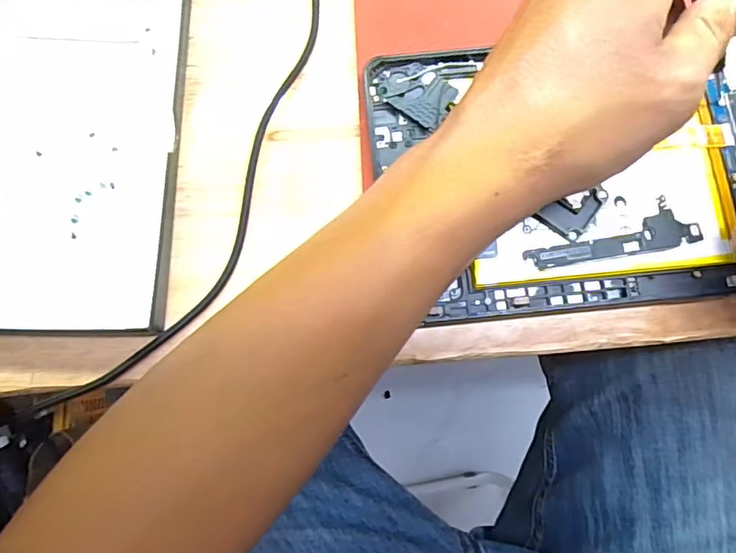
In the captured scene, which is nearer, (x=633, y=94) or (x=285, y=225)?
(x=633, y=94)

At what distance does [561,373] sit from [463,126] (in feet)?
0.86

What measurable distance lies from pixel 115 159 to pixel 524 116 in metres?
0.18

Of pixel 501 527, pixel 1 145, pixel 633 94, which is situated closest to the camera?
pixel 633 94

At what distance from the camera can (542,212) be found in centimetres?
22.6

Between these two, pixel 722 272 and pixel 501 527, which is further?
pixel 501 527

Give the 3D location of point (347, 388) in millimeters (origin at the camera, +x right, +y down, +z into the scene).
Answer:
(-7, 39, 180)

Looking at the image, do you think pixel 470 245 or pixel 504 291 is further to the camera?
pixel 504 291

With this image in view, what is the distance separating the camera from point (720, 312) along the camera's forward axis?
0.24 m

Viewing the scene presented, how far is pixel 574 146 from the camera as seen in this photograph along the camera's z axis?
0.17 m

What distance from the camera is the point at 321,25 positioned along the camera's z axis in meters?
0.25

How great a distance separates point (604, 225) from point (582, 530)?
233mm

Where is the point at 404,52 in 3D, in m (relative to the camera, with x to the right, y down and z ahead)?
(0.017, -0.105, 0.236)

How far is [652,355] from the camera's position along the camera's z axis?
0.32 meters

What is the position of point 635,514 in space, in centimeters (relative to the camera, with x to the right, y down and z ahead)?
(16.0, 14.3, 32.7)

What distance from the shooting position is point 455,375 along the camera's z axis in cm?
95.4

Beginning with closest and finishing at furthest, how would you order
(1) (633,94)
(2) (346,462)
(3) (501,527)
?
1. (1) (633,94)
2. (2) (346,462)
3. (3) (501,527)

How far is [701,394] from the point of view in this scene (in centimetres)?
30.3

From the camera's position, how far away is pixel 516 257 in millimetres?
225

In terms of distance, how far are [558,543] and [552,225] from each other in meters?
0.26

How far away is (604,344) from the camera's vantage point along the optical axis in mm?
233

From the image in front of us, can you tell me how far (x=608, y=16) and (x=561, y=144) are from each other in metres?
0.04

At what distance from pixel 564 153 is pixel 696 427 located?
221 mm
